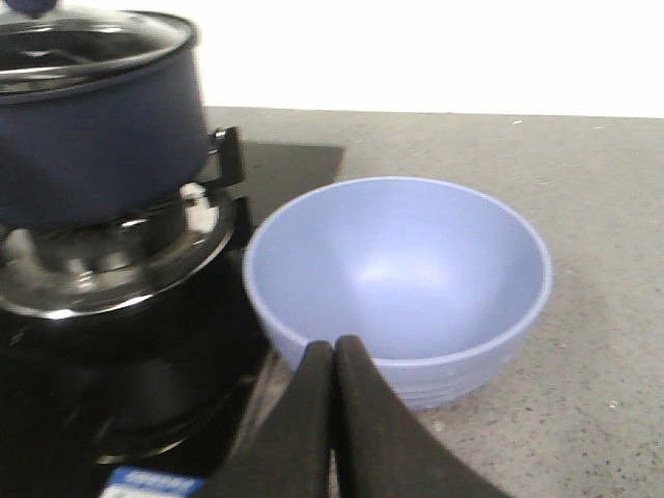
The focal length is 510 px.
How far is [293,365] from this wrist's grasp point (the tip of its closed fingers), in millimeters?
124

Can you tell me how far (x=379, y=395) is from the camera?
87 millimetres

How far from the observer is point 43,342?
0.308 metres

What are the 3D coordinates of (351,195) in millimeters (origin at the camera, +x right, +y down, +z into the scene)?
(10, -27, 319)

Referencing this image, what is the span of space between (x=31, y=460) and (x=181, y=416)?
2.77 inches

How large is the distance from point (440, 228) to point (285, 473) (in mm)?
265

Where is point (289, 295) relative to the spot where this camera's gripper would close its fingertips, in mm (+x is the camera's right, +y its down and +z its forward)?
(-27, 1, 172)

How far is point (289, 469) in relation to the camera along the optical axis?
0.219ft

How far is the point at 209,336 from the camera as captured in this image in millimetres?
309

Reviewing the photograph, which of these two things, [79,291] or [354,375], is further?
[79,291]

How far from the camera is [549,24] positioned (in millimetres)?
520

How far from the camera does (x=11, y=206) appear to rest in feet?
0.939

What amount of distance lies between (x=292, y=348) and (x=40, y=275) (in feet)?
0.726

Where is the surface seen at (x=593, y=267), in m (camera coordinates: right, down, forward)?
(0.178, 0.020, 0.352)

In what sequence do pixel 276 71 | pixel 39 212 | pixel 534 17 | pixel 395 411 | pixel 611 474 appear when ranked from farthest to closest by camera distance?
pixel 276 71, pixel 534 17, pixel 39 212, pixel 611 474, pixel 395 411

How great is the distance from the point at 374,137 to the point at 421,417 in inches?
13.01

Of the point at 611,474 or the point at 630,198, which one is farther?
the point at 630,198

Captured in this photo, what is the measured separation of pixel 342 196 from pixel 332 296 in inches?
2.47

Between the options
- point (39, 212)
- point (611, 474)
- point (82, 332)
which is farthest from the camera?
point (82, 332)

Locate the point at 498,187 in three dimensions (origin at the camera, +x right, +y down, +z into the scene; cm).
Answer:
(14.1, -4.4, 44.3)

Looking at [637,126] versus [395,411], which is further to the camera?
[637,126]

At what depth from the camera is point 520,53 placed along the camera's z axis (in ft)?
1.771

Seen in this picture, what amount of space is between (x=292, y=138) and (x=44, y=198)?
0.287 meters

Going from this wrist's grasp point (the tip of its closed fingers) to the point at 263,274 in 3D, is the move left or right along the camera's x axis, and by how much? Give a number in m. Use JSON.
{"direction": "left", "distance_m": 0.039}

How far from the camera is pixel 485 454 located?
244mm

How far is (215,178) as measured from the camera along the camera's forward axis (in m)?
0.423

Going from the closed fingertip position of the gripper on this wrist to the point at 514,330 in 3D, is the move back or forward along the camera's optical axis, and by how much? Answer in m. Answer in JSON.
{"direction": "forward", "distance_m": 0.090}
